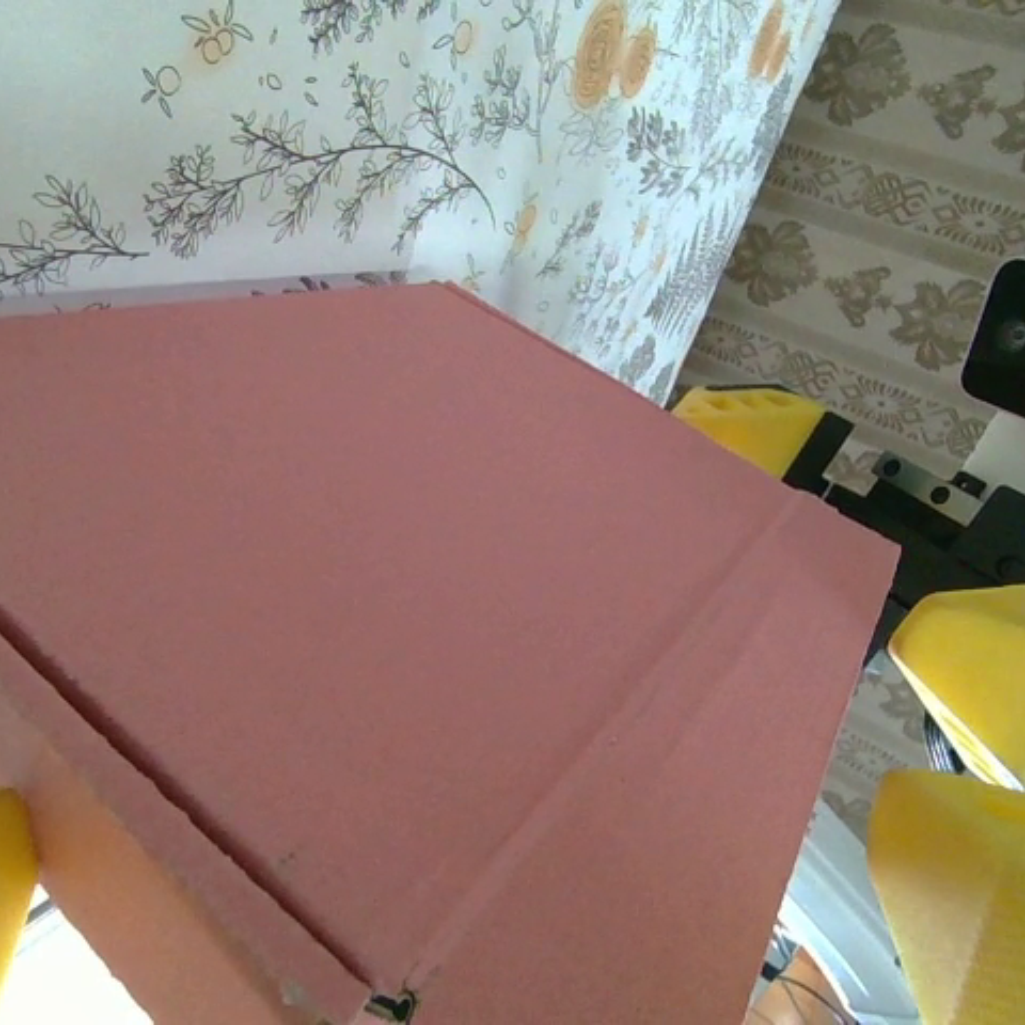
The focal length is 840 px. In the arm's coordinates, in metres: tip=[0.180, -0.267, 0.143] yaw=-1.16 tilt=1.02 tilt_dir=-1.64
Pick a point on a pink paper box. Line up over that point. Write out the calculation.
Pink paper box: at (387, 660)
Going straight down, the gripper lands at: (446, 818)
Offset right in the picture ~ 0.015 m, ignoring height (the point only appears left of the landing spot because of the viewpoint)
Offset up in the picture ~ -0.005 m, ignoring height (the point only appears above the landing spot because of the viewpoint)
Picture right, in the arm's axes = (cos(yaw), sin(yaw)) = (cos(-1.16), sin(-1.16)) = (0.399, -0.917)
Picture up, in the arm's axes = (-sin(yaw), cos(yaw)) = (0.917, 0.399)
Move = offset right * picture right + offset up * picture up = 0.015 * (0.399, -0.917) + (-0.005) * (0.917, 0.399) = (0.001, -0.016) m
New position = tip + move = (0.180, -0.267) + (0.001, -0.016) = (0.181, -0.283) m
Distance to move = sqrt(0.001**2 + (-0.016)**2) = 0.016 m
Lined up already (within 0.02 m)? 0.016 < 0.02, so yes
